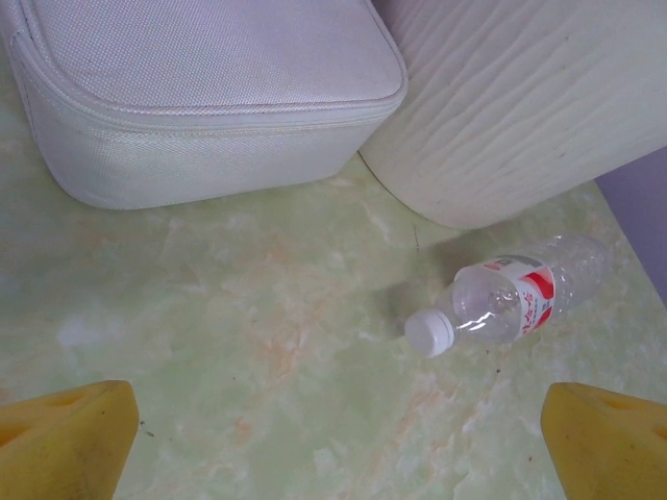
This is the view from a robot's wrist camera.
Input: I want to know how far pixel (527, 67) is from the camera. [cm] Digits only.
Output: 23.7
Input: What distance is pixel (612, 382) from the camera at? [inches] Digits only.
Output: 16.4
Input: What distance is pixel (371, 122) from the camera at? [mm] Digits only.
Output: 274
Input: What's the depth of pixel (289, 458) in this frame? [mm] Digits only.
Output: 246
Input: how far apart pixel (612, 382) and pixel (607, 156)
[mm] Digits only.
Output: 270
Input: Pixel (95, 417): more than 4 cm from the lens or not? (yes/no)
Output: yes
